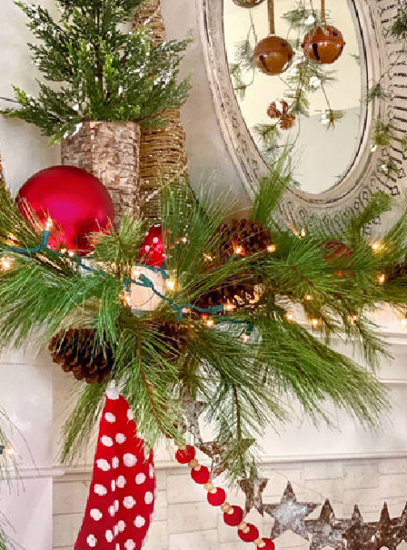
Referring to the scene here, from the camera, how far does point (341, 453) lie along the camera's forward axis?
5.99 feet

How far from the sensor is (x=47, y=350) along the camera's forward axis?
1.32m

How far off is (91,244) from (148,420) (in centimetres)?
22

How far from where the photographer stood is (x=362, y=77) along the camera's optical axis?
1975 millimetres

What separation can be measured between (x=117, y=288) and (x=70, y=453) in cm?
31

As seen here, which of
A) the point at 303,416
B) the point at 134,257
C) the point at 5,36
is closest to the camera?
the point at 134,257

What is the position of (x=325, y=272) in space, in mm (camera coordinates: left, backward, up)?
(-164, -1375, 3)

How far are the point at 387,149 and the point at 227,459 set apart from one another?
2.79 feet

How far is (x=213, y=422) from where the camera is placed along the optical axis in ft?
5.05

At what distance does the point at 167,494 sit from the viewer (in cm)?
158

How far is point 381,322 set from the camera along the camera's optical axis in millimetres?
1677

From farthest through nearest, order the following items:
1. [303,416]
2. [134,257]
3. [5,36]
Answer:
[303,416], [5,36], [134,257]

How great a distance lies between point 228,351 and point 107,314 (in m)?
0.22

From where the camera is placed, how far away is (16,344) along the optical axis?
1.18 metres

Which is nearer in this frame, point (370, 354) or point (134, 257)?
point (134, 257)

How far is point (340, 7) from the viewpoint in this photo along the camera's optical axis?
1941mm

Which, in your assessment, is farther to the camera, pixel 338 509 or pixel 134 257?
pixel 338 509

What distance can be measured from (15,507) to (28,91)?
56cm

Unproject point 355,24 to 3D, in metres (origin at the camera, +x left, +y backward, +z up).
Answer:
(-0.30, -1.97, 0.49)

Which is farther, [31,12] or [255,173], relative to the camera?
[255,173]

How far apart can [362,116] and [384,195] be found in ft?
1.23

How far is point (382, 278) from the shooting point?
60.6 inches

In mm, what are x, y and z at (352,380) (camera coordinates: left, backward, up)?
(-197, -1364, -140)
